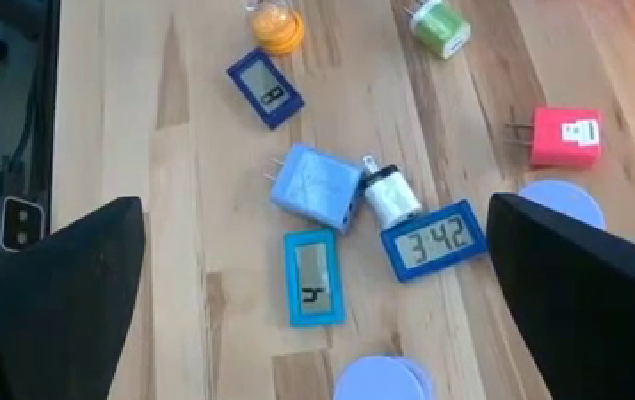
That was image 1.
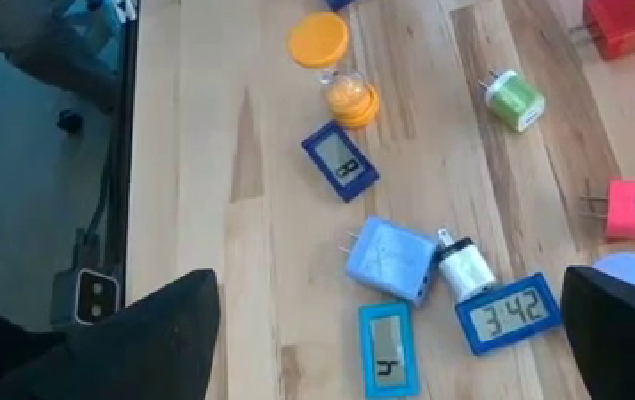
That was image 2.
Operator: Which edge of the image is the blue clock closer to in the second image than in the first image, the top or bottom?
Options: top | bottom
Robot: bottom
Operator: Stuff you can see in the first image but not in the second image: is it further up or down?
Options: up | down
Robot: down
